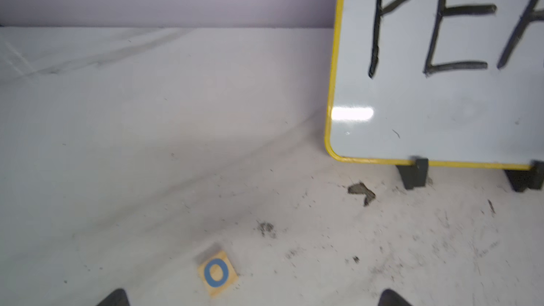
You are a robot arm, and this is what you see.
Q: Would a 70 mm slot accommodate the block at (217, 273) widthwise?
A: Yes.
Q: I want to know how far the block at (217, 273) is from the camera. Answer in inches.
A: Roughly 9.3 in.
